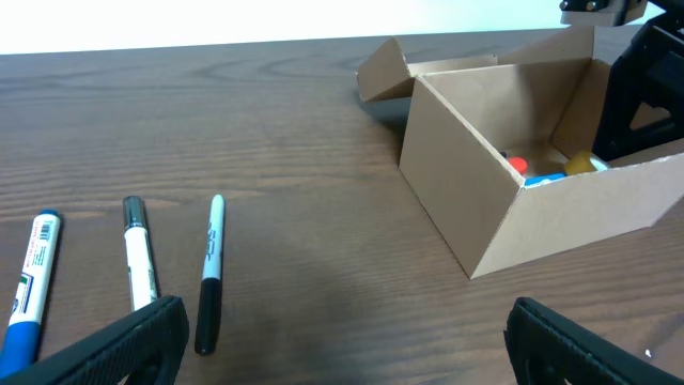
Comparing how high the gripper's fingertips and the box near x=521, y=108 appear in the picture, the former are lower.
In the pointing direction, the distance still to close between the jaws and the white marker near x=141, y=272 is 119 millimeters.
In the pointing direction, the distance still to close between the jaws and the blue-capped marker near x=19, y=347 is 70 millimeters.
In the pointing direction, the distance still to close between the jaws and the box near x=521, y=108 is 279 millimeters.
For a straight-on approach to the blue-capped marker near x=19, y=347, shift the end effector 190 millimeters left and 98 millimeters down.
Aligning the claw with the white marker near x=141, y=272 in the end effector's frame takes 140 millimeters left and 82 millimeters down.
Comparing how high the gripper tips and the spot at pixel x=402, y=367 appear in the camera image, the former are higher.
